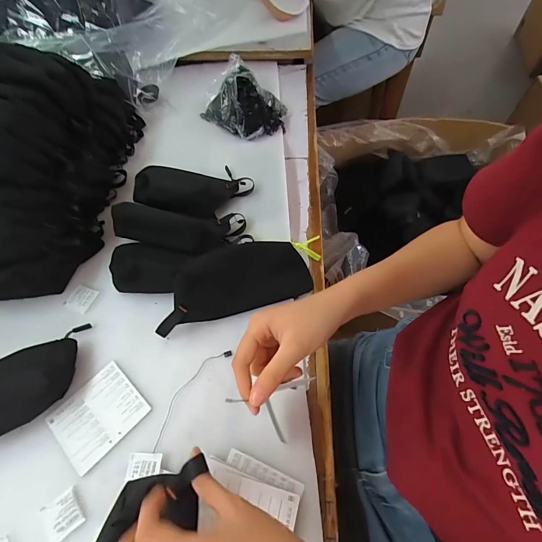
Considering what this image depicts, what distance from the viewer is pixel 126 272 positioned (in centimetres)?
48.2

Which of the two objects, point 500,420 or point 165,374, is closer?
point 500,420

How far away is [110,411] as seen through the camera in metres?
0.408

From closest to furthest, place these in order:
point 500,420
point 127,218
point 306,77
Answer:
point 500,420 → point 127,218 → point 306,77

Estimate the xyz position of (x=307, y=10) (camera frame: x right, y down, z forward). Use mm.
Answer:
(90, -647, 802)

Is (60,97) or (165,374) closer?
(165,374)

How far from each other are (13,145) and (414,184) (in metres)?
0.921

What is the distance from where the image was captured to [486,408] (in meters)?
0.258

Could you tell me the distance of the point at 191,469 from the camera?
0.920 feet

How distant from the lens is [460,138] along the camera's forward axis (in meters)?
0.964

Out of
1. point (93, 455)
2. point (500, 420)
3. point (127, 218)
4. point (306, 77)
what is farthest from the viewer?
point (306, 77)

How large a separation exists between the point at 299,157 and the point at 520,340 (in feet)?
1.640

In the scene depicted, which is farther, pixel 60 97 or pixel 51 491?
pixel 60 97

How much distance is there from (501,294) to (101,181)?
605mm

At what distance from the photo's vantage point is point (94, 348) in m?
0.451

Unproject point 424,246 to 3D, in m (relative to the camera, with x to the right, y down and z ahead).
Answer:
(0.177, -0.028, 0.372)

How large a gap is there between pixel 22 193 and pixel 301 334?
438 mm

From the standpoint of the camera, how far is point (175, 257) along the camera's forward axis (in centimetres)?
49.3

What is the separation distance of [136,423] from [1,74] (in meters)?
0.560

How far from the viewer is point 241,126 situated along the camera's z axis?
64.2cm

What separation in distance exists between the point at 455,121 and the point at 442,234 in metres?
0.752

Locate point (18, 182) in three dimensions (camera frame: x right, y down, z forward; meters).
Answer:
(-0.351, -0.123, 0.449)

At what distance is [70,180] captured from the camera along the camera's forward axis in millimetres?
501
